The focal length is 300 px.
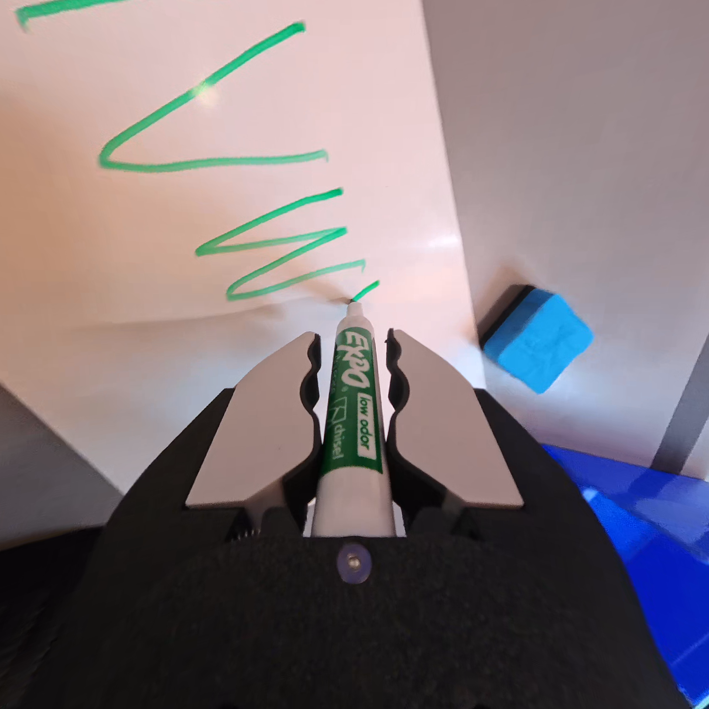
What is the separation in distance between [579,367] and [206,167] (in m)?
0.259

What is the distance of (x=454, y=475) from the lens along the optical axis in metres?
0.068

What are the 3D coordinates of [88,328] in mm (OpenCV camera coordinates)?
(-122, -12, 136)

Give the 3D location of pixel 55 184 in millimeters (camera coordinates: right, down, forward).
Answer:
(-114, -65, 114)

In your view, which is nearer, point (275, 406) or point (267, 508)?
point (267, 508)

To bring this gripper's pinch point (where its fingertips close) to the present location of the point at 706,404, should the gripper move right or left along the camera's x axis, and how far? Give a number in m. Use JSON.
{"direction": "right", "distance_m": 0.320}

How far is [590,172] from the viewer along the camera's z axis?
0.522 ft

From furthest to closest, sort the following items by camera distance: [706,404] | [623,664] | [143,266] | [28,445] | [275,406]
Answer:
[706,404] > [28,445] > [143,266] > [275,406] > [623,664]

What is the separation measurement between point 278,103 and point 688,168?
22.7cm

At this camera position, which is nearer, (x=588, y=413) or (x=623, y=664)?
(x=623, y=664)

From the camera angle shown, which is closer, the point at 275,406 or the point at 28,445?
the point at 275,406

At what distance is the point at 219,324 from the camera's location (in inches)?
5.84

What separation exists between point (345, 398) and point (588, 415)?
248mm

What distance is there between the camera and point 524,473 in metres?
0.068

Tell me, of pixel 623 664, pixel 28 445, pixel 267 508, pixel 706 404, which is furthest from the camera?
pixel 706 404

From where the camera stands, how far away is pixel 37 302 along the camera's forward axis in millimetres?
128

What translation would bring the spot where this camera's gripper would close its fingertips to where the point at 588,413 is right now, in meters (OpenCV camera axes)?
(0.188, 0.055, 0.095)

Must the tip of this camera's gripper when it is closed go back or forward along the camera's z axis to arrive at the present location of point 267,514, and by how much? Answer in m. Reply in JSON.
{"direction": "back", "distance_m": 0.085}

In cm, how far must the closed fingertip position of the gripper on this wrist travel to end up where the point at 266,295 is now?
4.8

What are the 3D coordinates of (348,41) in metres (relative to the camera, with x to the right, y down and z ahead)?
(-0.002, -0.122, 0.116)

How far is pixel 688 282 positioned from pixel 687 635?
386mm

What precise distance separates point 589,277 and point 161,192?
0.235 metres

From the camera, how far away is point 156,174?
0.391 ft

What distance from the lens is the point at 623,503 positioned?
6.96 inches

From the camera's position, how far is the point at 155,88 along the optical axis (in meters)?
0.109

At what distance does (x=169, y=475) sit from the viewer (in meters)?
0.068

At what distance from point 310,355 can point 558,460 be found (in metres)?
0.205
